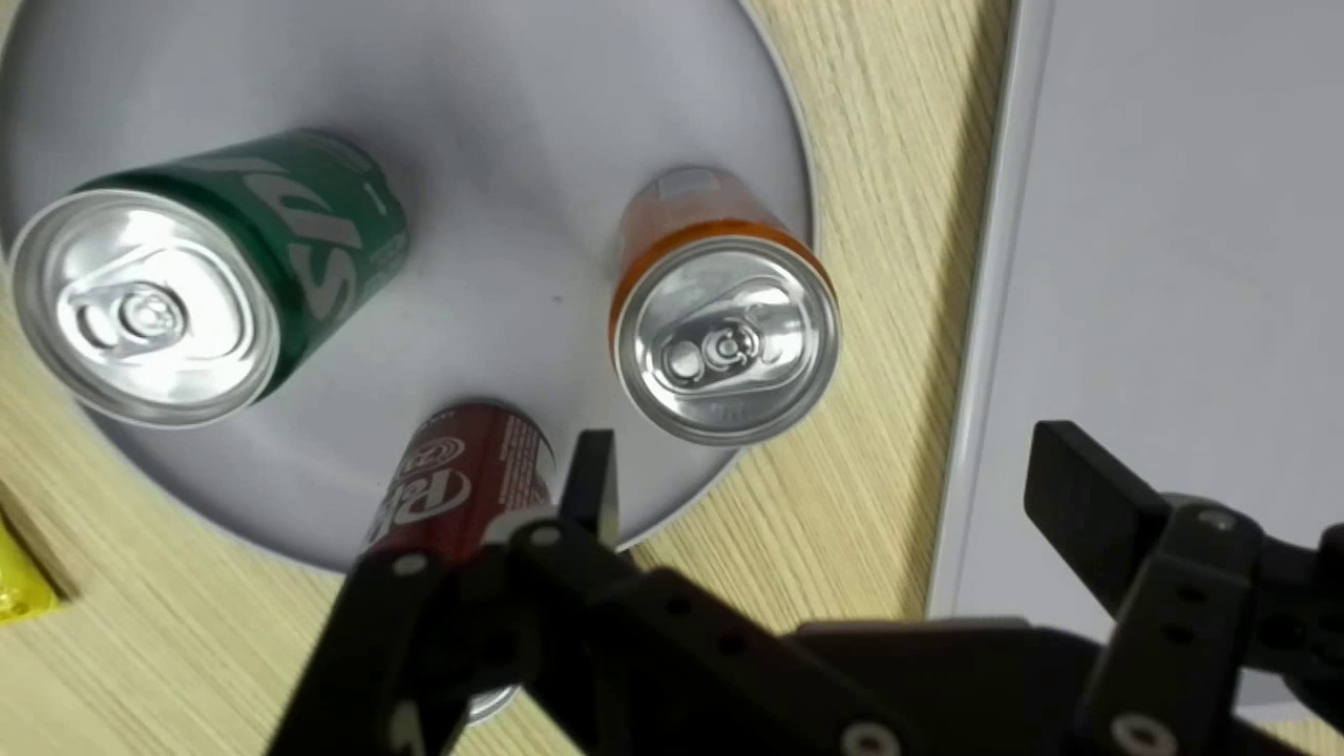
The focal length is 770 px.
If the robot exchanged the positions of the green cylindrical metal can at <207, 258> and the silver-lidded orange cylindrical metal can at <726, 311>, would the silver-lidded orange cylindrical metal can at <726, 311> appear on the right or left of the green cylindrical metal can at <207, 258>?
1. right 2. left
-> 2
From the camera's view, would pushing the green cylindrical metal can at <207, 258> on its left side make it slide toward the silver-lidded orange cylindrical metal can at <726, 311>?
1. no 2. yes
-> 2
